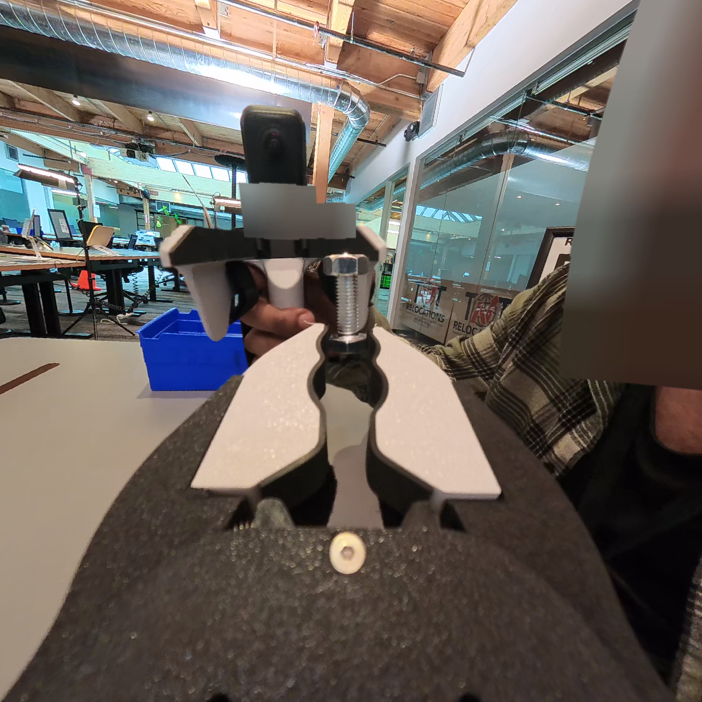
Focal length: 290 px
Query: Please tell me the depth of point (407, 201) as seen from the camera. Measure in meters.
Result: 3.96
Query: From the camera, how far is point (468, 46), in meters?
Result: 2.73
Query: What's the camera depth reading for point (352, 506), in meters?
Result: 0.30
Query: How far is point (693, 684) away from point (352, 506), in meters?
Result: 0.25
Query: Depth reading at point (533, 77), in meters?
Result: 2.08
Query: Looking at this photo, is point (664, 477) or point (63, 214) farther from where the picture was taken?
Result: point (63, 214)
